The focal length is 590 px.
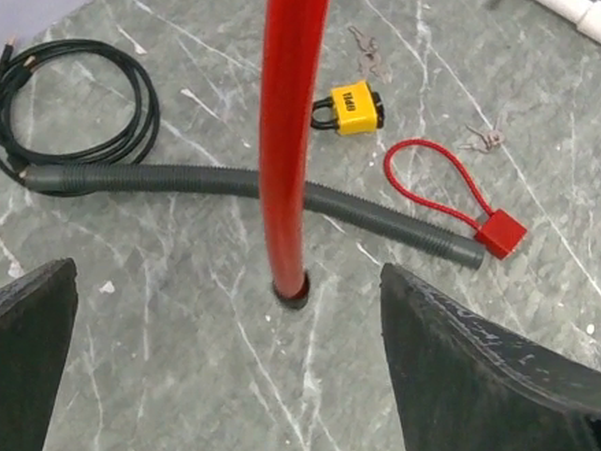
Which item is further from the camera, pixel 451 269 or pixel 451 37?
pixel 451 37

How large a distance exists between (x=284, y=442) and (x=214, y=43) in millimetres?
388

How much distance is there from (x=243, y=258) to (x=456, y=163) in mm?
213

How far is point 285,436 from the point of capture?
453 mm

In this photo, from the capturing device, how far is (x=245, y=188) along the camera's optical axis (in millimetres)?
516

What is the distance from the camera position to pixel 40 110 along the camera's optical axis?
1.808 feet

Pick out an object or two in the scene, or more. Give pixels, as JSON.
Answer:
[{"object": "cable", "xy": [296, 77]}]

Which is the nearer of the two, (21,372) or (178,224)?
(21,372)

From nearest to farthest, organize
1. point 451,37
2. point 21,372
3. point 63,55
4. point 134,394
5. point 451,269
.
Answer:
point 21,372
point 134,394
point 451,269
point 63,55
point 451,37

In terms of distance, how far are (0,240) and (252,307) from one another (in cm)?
22.8

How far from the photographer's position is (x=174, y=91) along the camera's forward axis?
0.571m

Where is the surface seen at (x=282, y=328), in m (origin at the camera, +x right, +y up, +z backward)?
(-0.016, -0.083, -0.485)

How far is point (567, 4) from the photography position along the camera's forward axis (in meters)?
0.624

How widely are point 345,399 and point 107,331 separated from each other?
0.198m

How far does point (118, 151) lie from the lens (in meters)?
0.533

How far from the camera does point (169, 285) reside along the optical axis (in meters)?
0.492

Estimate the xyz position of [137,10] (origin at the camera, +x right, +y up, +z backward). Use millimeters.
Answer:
(-174, 229, -610)

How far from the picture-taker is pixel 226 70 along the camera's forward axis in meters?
0.586
